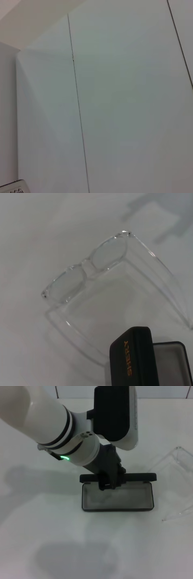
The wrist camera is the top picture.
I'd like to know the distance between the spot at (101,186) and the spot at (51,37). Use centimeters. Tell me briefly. Estimated: 64.7 centimeters.
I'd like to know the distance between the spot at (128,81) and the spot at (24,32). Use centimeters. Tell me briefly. Estimated: 81.7 centimeters.
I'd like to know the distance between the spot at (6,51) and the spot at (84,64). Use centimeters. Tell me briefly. Estimated: 48.6 centimeters.
